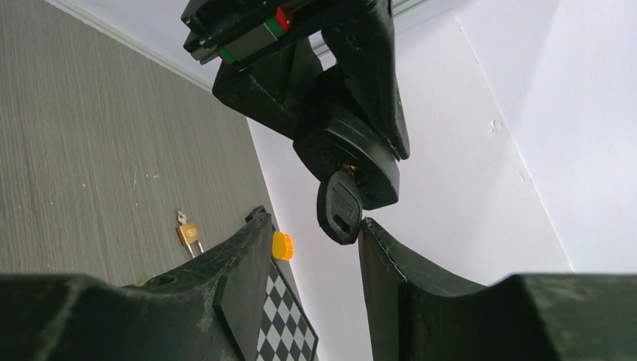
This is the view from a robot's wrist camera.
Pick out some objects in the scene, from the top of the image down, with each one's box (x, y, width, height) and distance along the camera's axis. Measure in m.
- brass padlock: [177, 211, 27, 47]; 0.503 m
- black and white checkerboard: [257, 262, 61, 99]; 0.631 m

